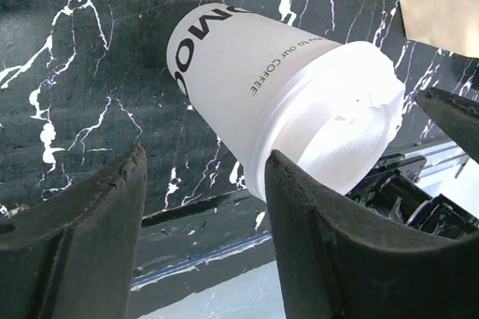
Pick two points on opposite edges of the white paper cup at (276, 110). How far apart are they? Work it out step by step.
True size ≈ 11.7 cm
Edge pixels: (178, 84), (389, 141)
Apparent size = sqrt((389 - 178)^2 + (141 - 84)^2) = 219 px
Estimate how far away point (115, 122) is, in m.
0.258
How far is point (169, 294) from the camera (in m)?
0.397
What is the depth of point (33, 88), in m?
0.216
